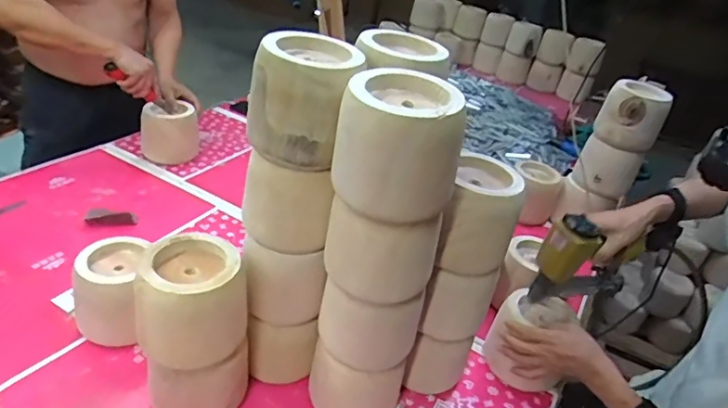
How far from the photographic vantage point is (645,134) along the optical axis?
121.5 centimetres

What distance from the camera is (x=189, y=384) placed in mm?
709

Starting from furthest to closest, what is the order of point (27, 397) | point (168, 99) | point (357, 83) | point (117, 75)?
point (168, 99) > point (117, 75) > point (27, 397) > point (357, 83)

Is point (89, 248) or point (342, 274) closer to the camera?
point (342, 274)

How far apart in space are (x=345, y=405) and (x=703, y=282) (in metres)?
1.521

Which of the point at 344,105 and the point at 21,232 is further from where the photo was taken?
the point at 21,232

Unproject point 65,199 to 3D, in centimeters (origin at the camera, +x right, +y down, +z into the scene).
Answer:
(-63.9, -0.9, 112.7)

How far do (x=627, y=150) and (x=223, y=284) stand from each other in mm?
1015

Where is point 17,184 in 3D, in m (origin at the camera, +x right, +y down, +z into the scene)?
(-0.761, -0.042, 1.157)

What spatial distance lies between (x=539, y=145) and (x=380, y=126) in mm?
1343

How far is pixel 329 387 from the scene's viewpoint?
762 millimetres

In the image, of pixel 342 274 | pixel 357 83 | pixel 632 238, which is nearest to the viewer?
pixel 357 83

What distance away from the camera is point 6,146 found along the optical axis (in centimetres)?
155.9

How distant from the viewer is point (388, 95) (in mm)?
583

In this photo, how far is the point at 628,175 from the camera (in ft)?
4.234

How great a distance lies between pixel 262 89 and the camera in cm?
58.2

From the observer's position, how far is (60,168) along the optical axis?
1.251 m

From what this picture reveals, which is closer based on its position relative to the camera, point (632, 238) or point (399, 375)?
point (399, 375)

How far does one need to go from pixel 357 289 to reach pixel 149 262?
10.04 inches

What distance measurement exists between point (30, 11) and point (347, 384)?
0.961m

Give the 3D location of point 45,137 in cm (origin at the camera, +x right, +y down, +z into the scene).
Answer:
(-78.7, -16.4, 130.1)

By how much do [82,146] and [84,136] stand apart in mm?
25

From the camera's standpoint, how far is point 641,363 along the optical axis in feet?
5.886
